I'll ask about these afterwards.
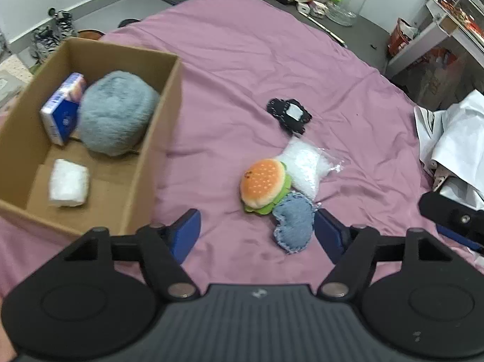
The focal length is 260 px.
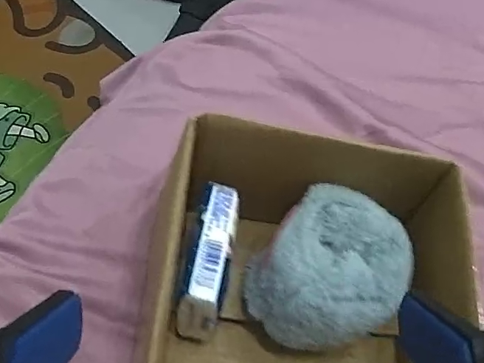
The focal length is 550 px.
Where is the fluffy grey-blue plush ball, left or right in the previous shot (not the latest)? Left
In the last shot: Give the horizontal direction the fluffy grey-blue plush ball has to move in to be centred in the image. Left
